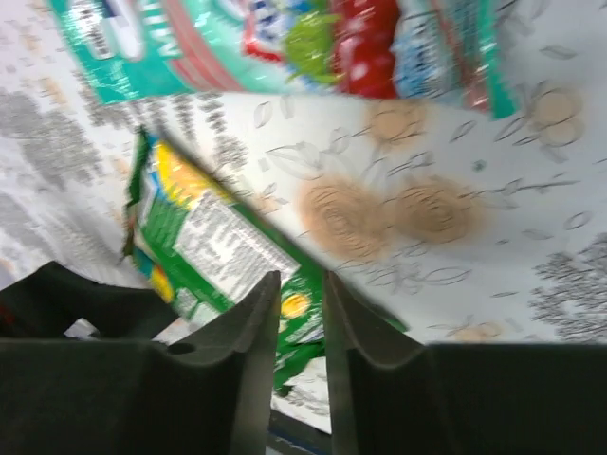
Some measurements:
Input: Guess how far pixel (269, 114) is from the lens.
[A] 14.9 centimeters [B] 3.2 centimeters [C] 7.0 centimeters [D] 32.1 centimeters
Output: A
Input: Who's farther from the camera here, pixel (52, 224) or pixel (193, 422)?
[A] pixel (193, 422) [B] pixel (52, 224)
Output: B
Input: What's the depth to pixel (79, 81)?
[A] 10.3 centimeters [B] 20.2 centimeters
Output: B
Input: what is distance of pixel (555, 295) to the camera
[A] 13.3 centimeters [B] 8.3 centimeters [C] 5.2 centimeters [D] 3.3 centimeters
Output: A
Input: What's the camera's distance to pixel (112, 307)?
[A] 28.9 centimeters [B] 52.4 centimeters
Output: A
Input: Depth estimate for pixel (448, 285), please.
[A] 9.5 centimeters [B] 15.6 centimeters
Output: B
